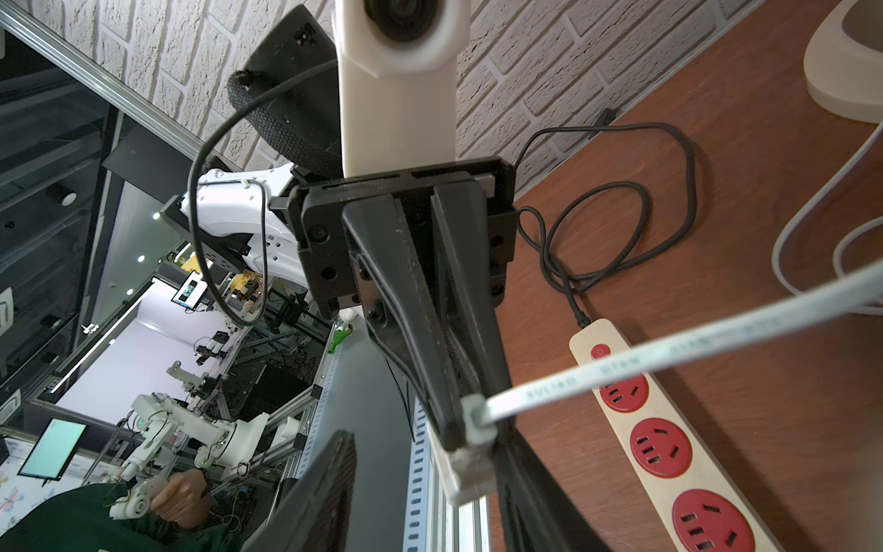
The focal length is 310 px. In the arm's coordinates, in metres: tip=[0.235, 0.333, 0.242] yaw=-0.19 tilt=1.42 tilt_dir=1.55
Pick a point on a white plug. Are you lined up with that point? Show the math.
White plug: pixel (465, 470)
Spot straight below the gripper: (446, 455)
Offset right in the picture ≈ 0.007 m
Offset up in the picture ≈ -0.005 m
Picture right, in the arm's axes = (cos(yaw), sin(yaw)) = (cos(-0.19), sin(-0.19)) = (0.982, -0.189)
Picture up, in the arm's axes = (-sin(yaw), cos(yaw)) = (0.189, 0.982)
Move = offset right · picture right + offset up · picture up = 0.007 · (0.982, -0.189) + (-0.005) · (0.189, 0.982) = (0.006, -0.006) m
New position = tip + move = (0.235, 0.333) + (0.006, -0.006) = (0.241, 0.327) m
Distance to move = √(0.006² + (-0.006)²) = 0.008 m
Lined up (within 0.02 m)? 0.008 < 0.02, so yes
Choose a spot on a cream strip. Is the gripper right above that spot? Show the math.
Cream strip: pixel (622, 431)
Spot straight below the gripper: (446, 455)
Offset right in the picture ≈ -0.006 m (measured in the arm's xy plane; from this camera angle, the point appears right of the landing spot)
Offset up in the picture ≈ 0.073 m
Picture right, in the arm's axes = (cos(yaw), sin(yaw)) = (cos(-0.19), sin(-0.19)) = (0.982, -0.189)
Picture up, in the arm's axes = (-sin(yaw), cos(yaw)) = (0.189, 0.982)
Move = offset right · picture right + offset up · picture up = -0.006 · (0.982, -0.189) + 0.073 · (0.189, 0.982) = (0.008, 0.073) m
New position = tip + move = (0.235, 0.333) + (0.008, 0.073) = (0.243, 0.406) m
Distance to move = √(0.008² + 0.073²) = 0.073 m
Lined up (within 0.02 m)? 0.073 ≥ 0.02, so no
